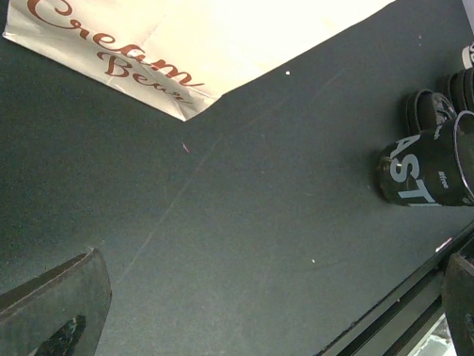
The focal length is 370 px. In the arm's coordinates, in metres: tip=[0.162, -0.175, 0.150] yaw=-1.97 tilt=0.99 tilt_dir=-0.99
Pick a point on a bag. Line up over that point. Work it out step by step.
Bag: pixel (172, 11)
Where the gripper would land: (108, 272)
Error right in the image ≈ -0.017 m (measured parallel to the ground, though from here the point appears right of the landing spot)
Error up in the image ≈ 0.106 m
Image right, in the arm's axes = (cos(yaw), sin(yaw)) = (cos(-1.97), sin(-1.97)) = (-0.389, -0.921)
Image up, in the arm's axes = (-sin(yaw), cos(yaw)) = (0.921, -0.389)
Move = error right × image right + error up × image up = -0.017 × (-0.389, -0.921) + 0.106 × (0.921, -0.389) = (0.104, -0.026) m
Target = tip + move = (0.162, -0.175) + (0.104, -0.026) = (0.266, -0.201) m
Length of the move = √(0.104² + (-0.026)²) = 0.107 m
Lined up before the move (within 0.02 m)? 0.107 ≥ 0.02, so no
